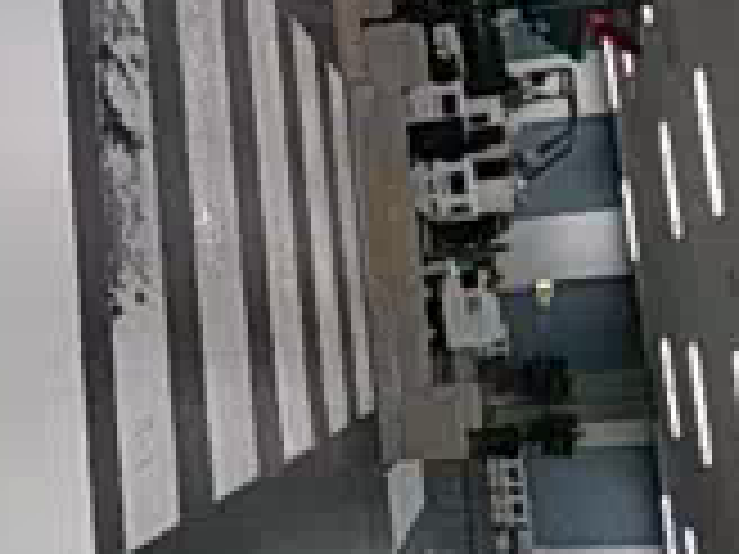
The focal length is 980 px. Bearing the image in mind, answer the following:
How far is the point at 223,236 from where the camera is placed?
11.990 feet

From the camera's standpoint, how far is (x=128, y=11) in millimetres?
2865

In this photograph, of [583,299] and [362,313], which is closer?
[362,313]

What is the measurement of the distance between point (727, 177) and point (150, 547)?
22.068 ft

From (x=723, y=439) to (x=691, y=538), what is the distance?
3028mm

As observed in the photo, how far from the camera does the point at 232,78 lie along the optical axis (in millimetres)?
3950

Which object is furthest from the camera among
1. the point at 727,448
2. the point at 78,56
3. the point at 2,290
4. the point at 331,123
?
the point at 727,448

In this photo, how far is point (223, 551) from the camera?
3.331 meters

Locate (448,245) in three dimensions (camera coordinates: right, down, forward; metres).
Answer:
(0.770, -0.342, 10.452)

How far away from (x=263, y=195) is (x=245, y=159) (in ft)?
0.886

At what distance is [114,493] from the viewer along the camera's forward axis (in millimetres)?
2488

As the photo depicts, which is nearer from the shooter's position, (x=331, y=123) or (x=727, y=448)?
(x=331, y=123)

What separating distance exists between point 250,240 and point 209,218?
0.491 m

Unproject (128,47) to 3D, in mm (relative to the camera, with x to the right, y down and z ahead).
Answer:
(-727, -691, 2839)

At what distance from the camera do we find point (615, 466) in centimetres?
1489.1

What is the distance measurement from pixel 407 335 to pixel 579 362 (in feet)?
25.527

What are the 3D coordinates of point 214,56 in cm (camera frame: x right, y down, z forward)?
(-61.2, -86.3, 373.5)

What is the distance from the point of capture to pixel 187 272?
3196mm

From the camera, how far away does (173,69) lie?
3.234 meters

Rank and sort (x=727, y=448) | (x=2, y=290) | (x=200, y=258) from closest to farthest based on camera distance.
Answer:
(x=2, y=290), (x=200, y=258), (x=727, y=448)

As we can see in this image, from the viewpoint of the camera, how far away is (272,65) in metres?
4.698

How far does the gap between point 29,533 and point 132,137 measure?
7.683 ft
